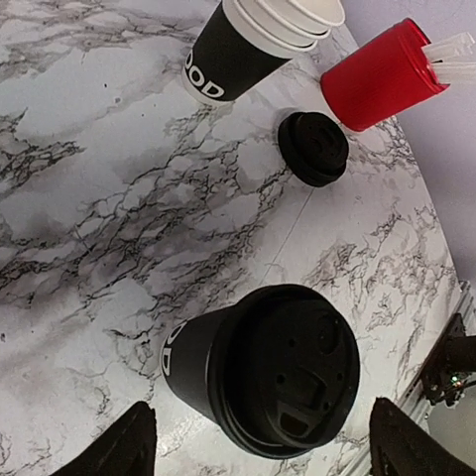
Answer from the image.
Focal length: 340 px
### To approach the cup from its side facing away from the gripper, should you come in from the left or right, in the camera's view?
right

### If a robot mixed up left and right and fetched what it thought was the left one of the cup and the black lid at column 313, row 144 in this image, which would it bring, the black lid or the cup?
the cup

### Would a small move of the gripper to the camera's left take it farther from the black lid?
yes

